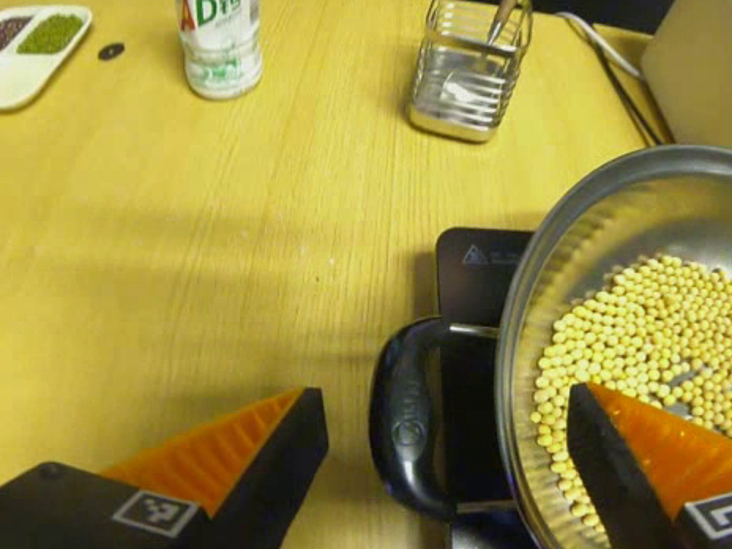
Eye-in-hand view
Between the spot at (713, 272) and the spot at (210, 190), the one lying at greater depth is the spot at (210, 190).
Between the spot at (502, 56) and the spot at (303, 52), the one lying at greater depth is the spot at (303, 52).
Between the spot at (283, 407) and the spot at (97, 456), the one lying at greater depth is the spot at (97, 456).
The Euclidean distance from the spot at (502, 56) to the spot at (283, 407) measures 11.3 in.
